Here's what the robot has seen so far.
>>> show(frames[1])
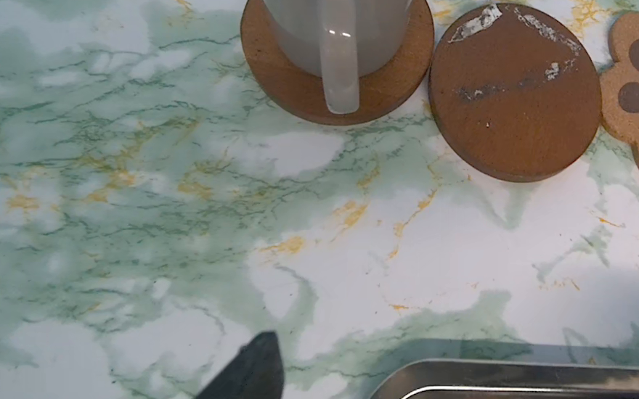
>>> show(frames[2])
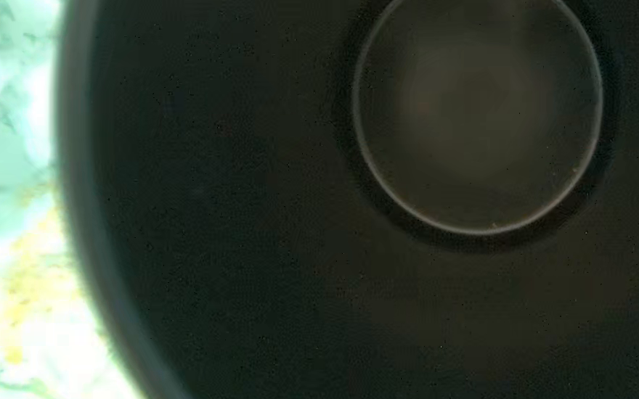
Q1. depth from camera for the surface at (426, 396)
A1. 75 millimeters

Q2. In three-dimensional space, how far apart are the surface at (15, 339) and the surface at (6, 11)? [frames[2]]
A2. 98 millimeters

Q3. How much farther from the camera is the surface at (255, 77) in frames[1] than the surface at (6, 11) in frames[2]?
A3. 100 millimeters

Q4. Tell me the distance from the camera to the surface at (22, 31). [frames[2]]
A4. 183 millimeters

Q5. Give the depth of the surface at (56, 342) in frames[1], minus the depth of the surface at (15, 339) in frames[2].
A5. 66 millimeters

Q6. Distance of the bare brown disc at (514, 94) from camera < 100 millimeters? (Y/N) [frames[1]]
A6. N

